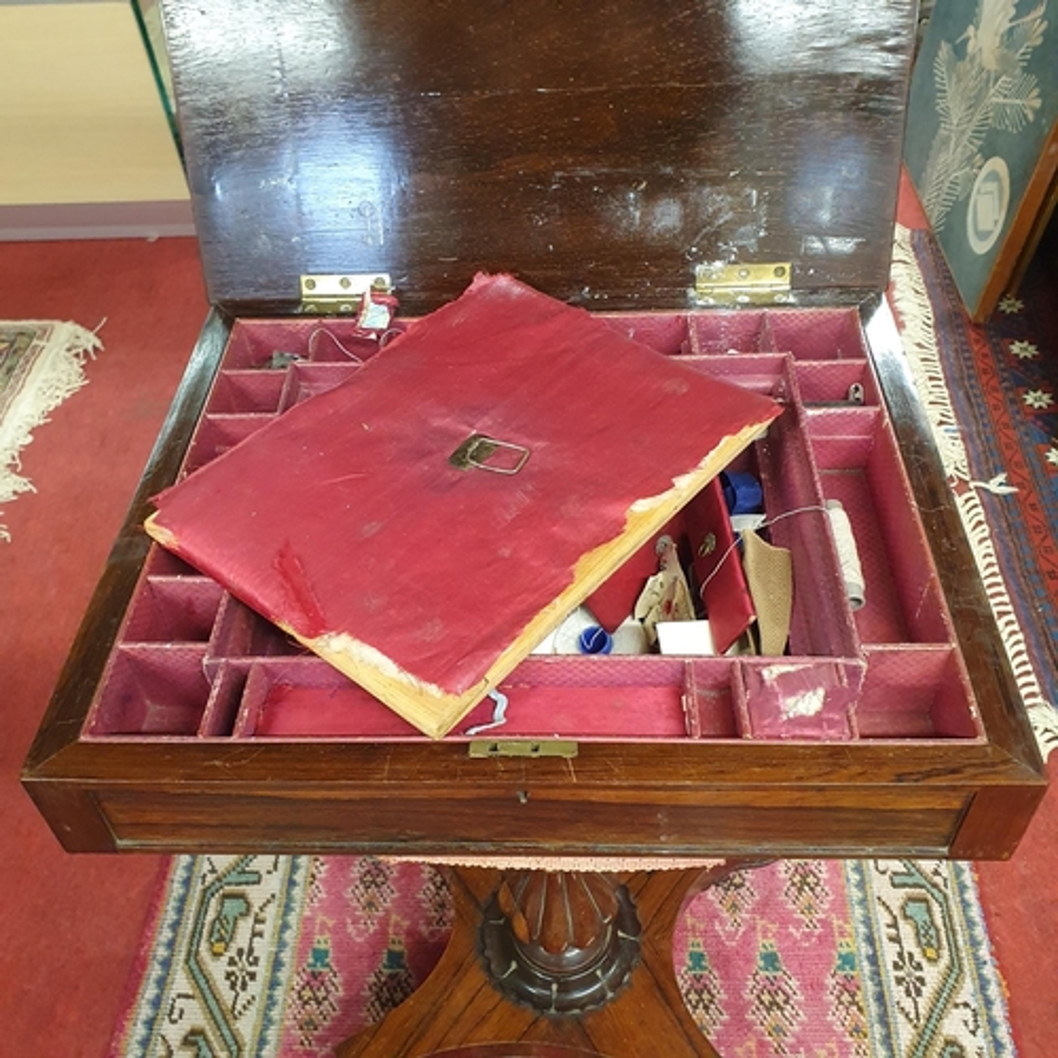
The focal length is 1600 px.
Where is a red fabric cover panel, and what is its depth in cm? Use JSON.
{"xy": [430, 517], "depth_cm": 81.7}
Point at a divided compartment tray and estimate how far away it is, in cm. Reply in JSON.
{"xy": [593, 697], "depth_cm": 80.3}
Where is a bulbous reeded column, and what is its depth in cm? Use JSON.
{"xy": [559, 940], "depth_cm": 107.8}
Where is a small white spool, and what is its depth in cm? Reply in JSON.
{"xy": [847, 553], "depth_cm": 86.5}
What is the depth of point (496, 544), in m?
0.798
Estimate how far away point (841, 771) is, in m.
0.752
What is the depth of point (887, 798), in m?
0.760
